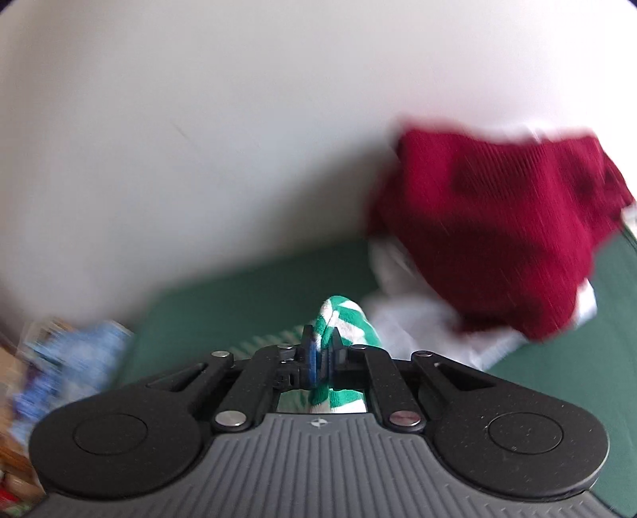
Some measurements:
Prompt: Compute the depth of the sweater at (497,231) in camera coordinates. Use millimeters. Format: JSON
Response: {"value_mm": 191}

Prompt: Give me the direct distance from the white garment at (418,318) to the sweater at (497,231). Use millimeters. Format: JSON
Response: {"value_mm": 96}

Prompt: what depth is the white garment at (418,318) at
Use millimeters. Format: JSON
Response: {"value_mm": 235}

